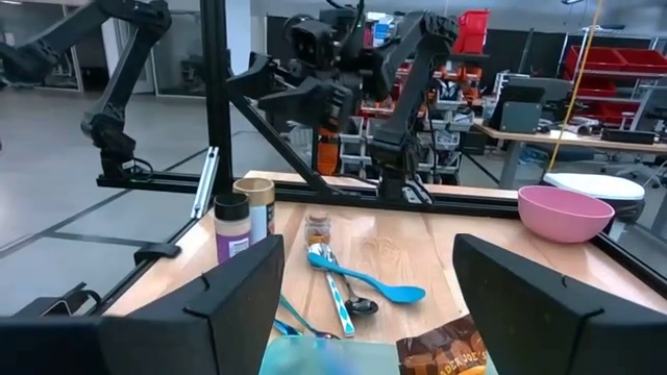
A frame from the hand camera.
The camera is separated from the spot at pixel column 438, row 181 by 232 centimetres.
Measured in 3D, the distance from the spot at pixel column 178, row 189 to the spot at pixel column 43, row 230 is 209 centimetres.
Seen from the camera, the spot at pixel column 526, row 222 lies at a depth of 63 centimetres.
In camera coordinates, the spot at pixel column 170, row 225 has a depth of 229 centimetres.
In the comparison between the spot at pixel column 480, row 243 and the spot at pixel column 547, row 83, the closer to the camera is the spot at pixel column 480, row 243.
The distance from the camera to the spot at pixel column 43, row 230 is 214 centimetres.
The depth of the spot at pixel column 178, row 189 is 73 centimetres.
